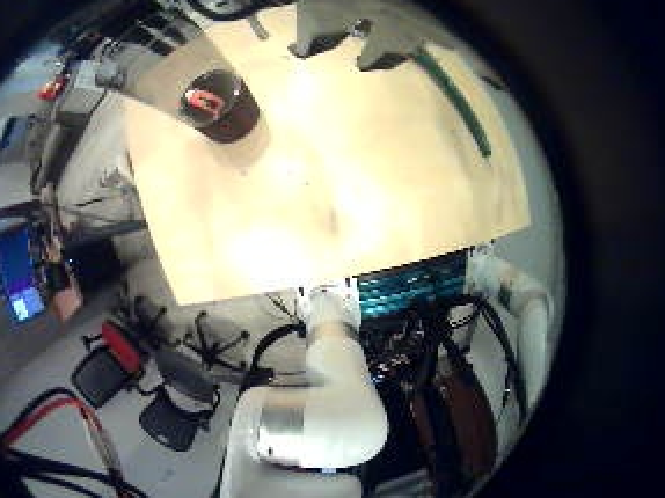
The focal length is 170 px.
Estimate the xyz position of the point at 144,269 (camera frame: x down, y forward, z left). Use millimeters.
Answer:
(138, 882, 1566)

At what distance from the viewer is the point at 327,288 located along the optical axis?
15.08 inches

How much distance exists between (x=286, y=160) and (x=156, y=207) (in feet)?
1.049

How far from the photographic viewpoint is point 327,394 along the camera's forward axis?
0.145m

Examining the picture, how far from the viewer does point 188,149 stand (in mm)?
252

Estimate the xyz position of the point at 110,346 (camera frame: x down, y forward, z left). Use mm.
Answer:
(811, 449, 1730)

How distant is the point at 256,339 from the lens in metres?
1.161

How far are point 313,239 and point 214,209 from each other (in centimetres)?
20.8

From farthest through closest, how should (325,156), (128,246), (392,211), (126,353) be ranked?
(128,246) > (126,353) > (392,211) > (325,156)

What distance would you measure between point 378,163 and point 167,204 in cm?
44.5

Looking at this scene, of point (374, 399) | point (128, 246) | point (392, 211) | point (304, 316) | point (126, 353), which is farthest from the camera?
point (128, 246)

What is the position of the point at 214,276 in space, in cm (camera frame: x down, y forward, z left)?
(5.8, 31.2, 25.1)

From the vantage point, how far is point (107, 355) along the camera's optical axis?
0.414 meters

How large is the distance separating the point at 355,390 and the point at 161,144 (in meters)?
0.571

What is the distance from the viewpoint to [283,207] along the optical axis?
0.309 metres

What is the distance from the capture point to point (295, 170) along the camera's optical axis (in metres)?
0.300

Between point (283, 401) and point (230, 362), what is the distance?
159.9 cm

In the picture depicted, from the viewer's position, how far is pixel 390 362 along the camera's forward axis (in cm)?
55.0

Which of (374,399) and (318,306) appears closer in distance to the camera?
(374,399)

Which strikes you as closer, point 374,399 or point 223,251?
point 374,399

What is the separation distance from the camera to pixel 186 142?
0.248 meters

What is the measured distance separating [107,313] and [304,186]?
2.411 meters

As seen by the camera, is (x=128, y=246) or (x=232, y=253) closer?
(x=232, y=253)
